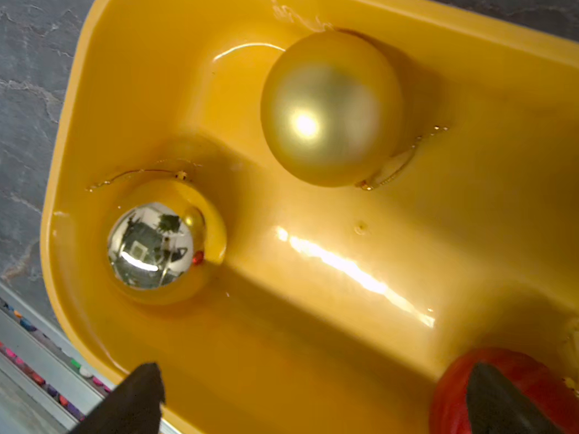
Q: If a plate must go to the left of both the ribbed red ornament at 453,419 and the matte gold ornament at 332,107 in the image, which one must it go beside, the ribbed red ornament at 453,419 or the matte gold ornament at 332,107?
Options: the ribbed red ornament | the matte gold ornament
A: the matte gold ornament
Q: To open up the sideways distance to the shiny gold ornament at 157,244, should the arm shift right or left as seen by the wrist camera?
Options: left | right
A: right
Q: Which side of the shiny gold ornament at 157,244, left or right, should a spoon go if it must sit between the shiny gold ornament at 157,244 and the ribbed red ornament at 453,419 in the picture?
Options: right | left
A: right
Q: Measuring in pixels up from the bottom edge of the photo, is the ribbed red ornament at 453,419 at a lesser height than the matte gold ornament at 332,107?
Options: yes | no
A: yes
